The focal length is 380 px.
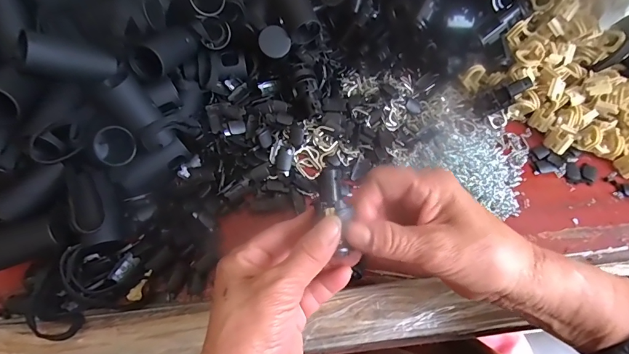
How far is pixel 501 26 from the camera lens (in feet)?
1.274

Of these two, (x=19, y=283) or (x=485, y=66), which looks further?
(x=485, y=66)

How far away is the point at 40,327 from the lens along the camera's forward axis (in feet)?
0.892

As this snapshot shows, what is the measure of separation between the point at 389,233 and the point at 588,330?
0.129 m

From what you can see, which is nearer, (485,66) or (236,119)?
(236,119)

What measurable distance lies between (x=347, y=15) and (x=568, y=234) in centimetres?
31.1

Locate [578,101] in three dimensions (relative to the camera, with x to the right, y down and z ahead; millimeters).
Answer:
(273, -78, 394)

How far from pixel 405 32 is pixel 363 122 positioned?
124 mm

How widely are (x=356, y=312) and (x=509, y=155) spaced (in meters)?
0.227

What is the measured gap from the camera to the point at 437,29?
40.3cm

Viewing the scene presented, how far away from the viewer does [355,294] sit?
0.295 m

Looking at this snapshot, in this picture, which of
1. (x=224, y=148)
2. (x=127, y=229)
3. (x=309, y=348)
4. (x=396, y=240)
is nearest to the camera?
(x=396, y=240)

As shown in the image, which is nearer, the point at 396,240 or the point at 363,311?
the point at 396,240

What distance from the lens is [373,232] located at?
0.213 metres

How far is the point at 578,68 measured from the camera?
40.3 centimetres

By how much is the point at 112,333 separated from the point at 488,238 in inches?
10.30

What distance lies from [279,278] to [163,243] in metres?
0.152

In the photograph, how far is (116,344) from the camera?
270 mm

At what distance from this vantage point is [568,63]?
40.6cm

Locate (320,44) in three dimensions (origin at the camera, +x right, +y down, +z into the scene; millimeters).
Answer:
(7, -149, 429)

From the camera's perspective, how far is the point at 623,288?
218 millimetres

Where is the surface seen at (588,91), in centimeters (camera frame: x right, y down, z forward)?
(28.0, -8.7, 38.9)

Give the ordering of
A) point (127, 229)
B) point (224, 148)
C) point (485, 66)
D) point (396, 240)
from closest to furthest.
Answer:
point (396, 240) → point (127, 229) → point (224, 148) → point (485, 66)
